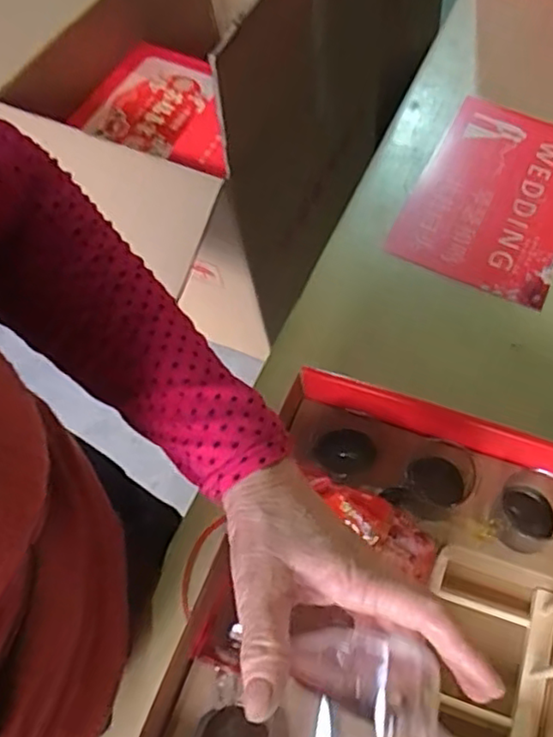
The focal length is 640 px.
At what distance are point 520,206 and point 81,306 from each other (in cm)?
57.5

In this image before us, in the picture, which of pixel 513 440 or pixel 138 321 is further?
pixel 513 440

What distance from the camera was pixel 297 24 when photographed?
1.163m

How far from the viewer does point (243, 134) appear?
4.666 ft

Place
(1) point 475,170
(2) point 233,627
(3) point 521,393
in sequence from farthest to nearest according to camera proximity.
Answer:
1. (1) point 475,170
2. (3) point 521,393
3. (2) point 233,627

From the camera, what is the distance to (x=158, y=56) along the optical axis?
1.230m

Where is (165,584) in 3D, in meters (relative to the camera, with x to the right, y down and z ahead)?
(-0.088, 0.182, 0.576)

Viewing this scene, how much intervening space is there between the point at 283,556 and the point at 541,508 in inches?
12.94

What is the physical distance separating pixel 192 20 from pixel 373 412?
130.7 cm

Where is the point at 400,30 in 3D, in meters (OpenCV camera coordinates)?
(0.343, -0.914, 1.676)

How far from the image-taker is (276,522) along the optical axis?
0.331 metres

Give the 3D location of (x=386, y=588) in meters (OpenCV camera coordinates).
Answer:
(0.056, 0.108, 0.315)

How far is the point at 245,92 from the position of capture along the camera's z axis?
4.357 feet

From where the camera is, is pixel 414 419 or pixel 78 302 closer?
pixel 78 302

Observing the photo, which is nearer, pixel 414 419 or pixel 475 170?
pixel 414 419

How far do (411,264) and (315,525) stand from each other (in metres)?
0.463

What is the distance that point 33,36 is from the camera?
1290mm

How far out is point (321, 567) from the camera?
0.322 metres

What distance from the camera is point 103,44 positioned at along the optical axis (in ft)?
4.945

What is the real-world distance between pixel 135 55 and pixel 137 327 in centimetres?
103.3

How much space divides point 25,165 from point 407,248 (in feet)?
1.547

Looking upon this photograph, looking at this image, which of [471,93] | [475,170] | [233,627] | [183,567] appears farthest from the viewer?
[471,93]

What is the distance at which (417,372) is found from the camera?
765 millimetres
